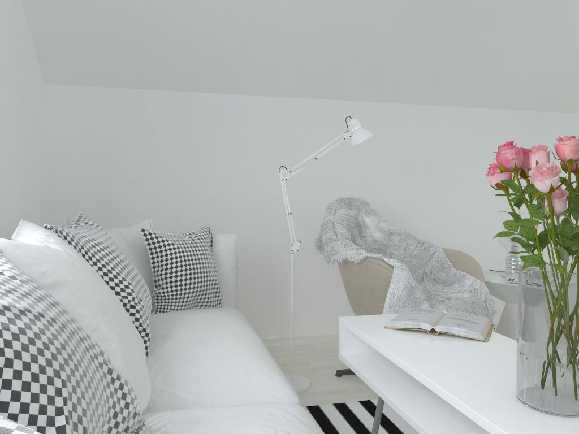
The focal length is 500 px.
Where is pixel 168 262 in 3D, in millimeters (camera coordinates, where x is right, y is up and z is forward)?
(-538, -202, 2226)

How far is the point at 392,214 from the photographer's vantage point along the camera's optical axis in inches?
141

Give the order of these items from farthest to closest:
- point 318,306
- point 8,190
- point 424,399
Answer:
point 318,306, point 8,190, point 424,399

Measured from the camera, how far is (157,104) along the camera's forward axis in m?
3.14

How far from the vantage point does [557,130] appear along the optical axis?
3.88m

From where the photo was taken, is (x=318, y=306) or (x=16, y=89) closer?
(x=16, y=89)

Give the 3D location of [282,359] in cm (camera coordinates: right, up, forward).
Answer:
(-4, -84, 297)

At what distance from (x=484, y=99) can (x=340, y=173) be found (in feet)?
3.94

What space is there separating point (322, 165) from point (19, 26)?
1915 millimetres

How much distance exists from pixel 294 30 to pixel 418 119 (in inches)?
47.7

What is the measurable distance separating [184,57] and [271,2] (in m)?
0.62

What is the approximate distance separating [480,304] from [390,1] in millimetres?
1695

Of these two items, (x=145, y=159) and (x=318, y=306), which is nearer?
(x=145, y=159)

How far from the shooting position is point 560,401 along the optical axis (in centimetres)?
106

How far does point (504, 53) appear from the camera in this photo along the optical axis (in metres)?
3.23

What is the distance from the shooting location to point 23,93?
98.6 inches

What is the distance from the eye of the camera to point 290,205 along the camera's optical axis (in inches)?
133

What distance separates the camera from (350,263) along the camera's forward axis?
249cm

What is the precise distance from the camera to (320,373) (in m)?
2.75

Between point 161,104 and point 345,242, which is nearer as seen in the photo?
point 345,242

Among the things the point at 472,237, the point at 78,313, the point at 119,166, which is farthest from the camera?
the point at 472,237

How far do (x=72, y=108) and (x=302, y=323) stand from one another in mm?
2011

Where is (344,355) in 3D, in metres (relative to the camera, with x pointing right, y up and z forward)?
(0.20, -0.52, 1.88)
